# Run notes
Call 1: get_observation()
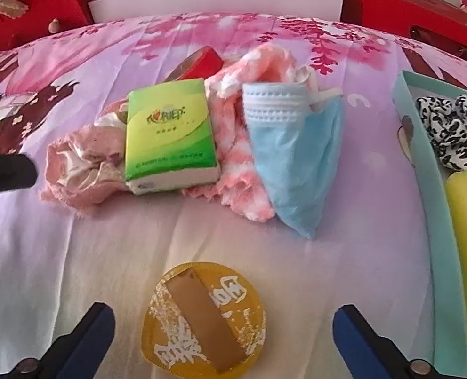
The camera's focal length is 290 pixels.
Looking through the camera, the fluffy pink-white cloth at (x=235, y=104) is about 0.158 metres away.
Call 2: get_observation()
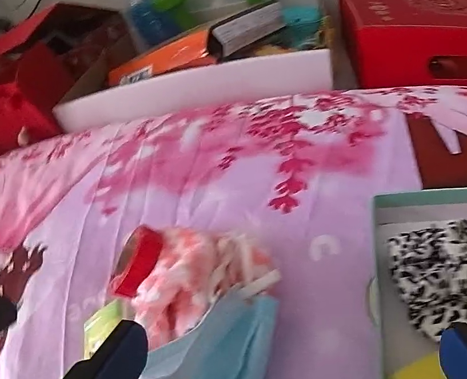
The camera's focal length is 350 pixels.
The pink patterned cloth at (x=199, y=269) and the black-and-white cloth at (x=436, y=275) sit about 0.126 metres from each other.
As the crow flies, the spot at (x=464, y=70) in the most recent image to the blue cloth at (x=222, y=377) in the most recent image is 0.463 metres.
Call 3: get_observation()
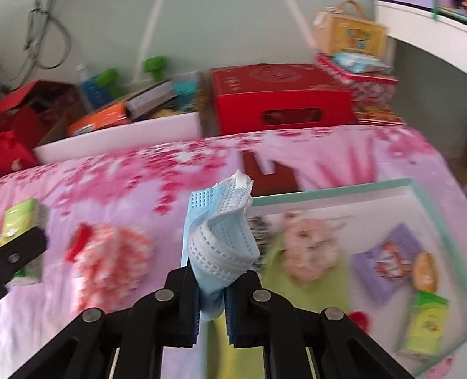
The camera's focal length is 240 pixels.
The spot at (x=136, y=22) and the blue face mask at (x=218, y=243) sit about 0.710 metres from each other.
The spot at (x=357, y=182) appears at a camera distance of 0.312 metres.
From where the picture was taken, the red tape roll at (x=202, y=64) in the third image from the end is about 0.186 metres away.
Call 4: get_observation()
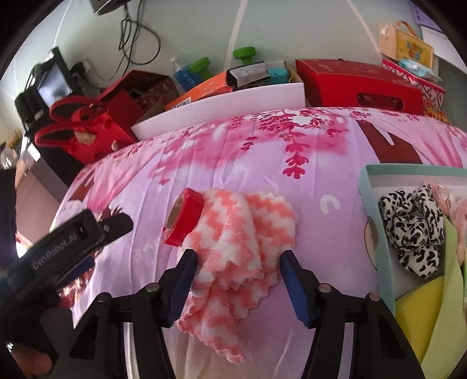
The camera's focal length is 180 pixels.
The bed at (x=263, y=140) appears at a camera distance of 0.226 metres.
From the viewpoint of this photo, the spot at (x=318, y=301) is 0.067 metres away.
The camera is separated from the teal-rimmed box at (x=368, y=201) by 0.119 metres.
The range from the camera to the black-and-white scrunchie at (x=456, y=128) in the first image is 0.146 metres.
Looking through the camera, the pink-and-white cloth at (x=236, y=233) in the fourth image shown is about 0.113 metres away.
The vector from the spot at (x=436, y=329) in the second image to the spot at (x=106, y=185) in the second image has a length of 0.322 metres.
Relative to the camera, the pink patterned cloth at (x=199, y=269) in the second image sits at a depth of 0.184 metres.
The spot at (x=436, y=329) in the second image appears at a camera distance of 0.149 metres.
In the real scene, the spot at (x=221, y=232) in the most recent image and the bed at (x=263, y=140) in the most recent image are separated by 0.156 metres, point to point.
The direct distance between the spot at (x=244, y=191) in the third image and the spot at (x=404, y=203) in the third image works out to 0.290 metres.
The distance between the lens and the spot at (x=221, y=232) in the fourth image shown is 0.119 metres.
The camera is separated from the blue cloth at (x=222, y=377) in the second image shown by 0.149 metres.
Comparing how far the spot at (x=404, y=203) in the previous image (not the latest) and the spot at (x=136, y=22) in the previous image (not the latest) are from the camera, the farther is the spot at (x=136, y=22) in the previous image (not the latest).
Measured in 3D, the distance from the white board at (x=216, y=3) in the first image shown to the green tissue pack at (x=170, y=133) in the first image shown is 0.334 metres.
